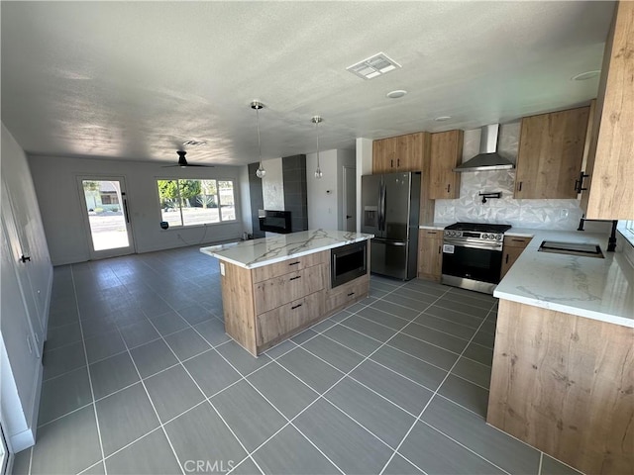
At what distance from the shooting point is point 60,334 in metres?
2.85

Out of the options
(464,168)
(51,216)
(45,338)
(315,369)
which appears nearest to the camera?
(315,369)

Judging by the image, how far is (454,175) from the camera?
4.08 m

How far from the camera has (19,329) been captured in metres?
1.87

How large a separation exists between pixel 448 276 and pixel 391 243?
0.97 m

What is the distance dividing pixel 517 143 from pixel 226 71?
3930 mm

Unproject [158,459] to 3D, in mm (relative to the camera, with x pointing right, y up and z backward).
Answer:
(-903, -1271, -1488)

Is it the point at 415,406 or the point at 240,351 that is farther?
the point at 240,351

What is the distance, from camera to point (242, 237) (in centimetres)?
883

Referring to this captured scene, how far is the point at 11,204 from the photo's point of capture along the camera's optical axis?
2.71m

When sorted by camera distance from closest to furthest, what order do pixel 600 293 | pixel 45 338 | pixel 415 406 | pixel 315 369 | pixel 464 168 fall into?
pixel 600 293, pixel 415 406, pixel 315 369, pixel 45 338, pixel 464 168

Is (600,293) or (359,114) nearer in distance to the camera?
(600,293)

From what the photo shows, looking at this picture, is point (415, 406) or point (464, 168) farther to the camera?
point (464, 168)

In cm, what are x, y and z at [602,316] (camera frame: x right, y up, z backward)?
(132, -36, -120)

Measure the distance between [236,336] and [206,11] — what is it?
2.56 metres

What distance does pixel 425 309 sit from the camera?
327cm

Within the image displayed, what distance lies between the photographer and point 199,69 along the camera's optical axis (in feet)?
6.28

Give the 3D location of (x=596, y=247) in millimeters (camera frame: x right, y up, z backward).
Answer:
(2720, -101, -2531)

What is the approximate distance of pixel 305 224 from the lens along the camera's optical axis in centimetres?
651

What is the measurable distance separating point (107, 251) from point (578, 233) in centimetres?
907

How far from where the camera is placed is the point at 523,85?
234 centimetres

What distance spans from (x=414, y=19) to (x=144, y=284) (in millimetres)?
5043

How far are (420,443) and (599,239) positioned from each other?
312 centimetres
